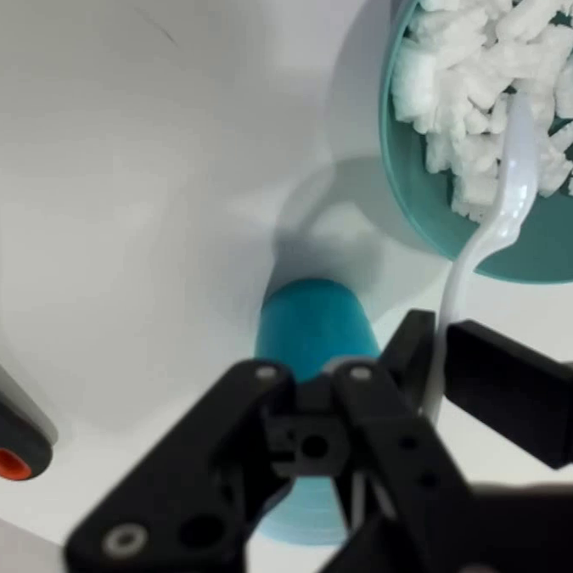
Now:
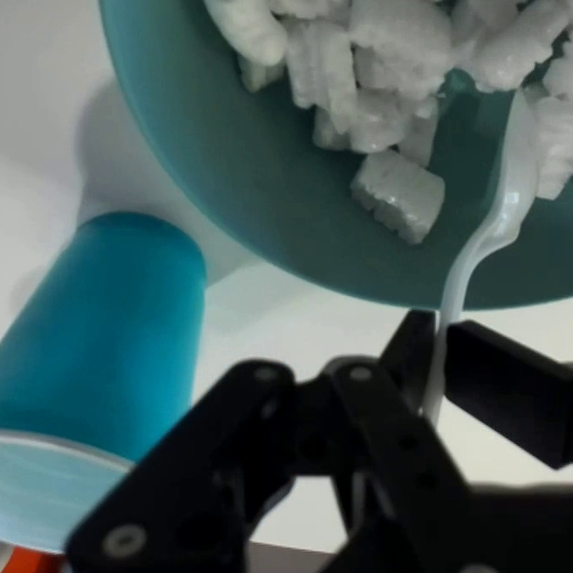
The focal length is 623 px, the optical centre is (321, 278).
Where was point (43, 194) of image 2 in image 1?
[240, 278]
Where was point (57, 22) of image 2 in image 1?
[272, 145]
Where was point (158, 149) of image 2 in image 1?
[403, 198]
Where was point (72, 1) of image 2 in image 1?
[285, 128]
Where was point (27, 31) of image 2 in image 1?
[250, 154]
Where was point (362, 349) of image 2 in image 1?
hidden
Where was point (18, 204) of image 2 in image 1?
[219, 289]
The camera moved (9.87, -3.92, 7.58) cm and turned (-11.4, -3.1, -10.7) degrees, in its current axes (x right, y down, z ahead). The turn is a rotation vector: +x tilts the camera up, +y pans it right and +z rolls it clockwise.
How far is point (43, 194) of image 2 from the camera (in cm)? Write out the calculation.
Same point in image 1: (240, 278)
Lens distortion: small
With the camera's turn undone = (240, 278) rotated by (11.4, 3.1, 10.7) degrees = (286, 141)
Disparity in x = 286 − 43 = 243 px
Pixels from centre = 286 − 321 = -35 px
Depth = (focal length × move right − pixels from centre × move ahead) ÷ disparity = (623 × 9.87 − (-35) × 7.58) ÷ 243 = (6149.01 − (-265.3)) ÷ 243 = 6414.31 ÷ 243 = 26.4 cm
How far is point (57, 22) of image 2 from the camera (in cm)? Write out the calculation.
Same point in image 1: (272, 145)
Lens distortion: small
With the camera's turn undone = (272, 145) rotated by (11.4, 3.1, 10.7) degrees = (343, 5)
Disparity in x = 343 − 57 = 286 px
Pixels from centre = 343 − 321 = 22 px
Depth = (focal length × move right − pixels from centre × move ahead) ÷ disparity = (623 × 9.87 − 22 × 7.58) ÷ 286 = (6149.01 − 166.76) ÷ 286 = 5982.25 ÷ 286 = 20.9 cm
